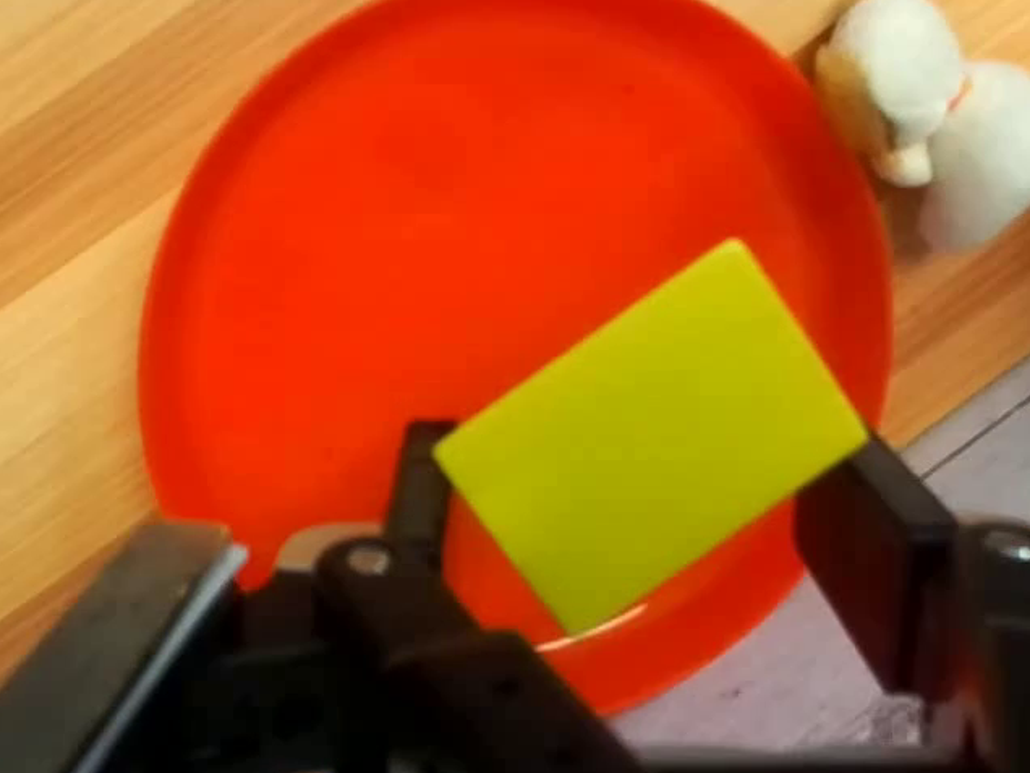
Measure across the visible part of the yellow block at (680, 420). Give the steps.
Actual size ~ 4.6 cm
Opposite edges: (500, 545), (804, 335)
Size in the image = sqrt((804 - 500)**2 + (545 - 335)**2) = 369 px
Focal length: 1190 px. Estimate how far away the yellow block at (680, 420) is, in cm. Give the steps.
Depth = focal length * actual size / size in the image = 1190 * 4.6 / 369 = 14.8 cm
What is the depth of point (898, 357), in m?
0.309
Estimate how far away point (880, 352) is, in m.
0.291
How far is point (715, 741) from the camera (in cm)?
27.5
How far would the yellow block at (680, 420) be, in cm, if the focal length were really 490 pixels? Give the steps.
Depth = focal length * actual size / size in the image = 490 * 4.6 / 369 = 6.1 cm
